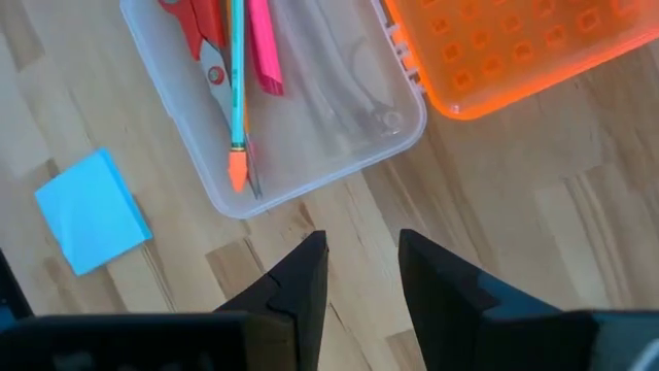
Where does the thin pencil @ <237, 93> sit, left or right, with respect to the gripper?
Left
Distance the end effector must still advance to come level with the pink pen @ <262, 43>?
12.1 cm
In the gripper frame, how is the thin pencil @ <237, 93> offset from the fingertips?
Left 7.2 cm / up 3.8 cm / forward 11.4 cm
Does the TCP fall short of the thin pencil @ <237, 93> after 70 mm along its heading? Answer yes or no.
Yes
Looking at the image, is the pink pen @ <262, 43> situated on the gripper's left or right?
Left
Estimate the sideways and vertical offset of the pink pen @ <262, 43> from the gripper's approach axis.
Left 5.6 cm / up 6.7 cm
